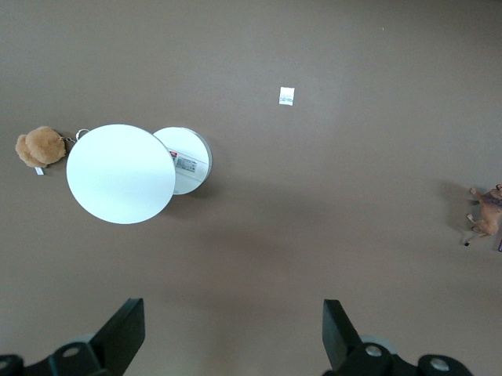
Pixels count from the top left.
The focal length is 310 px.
Q: In the wrist view, how should the gripper be shifted to sit in line with the white round-based stand seen at x=189, y=149, in inches? Answer in JSON. Positive means left and up.
A: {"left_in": 3.9, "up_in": 4.1}
Q: what's the forward distance to the white round-based stand seen at x=189, y=149 from the fingertips along the gripper's axis
I need it in inches. Answer in JSON.
A: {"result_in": 14.5}
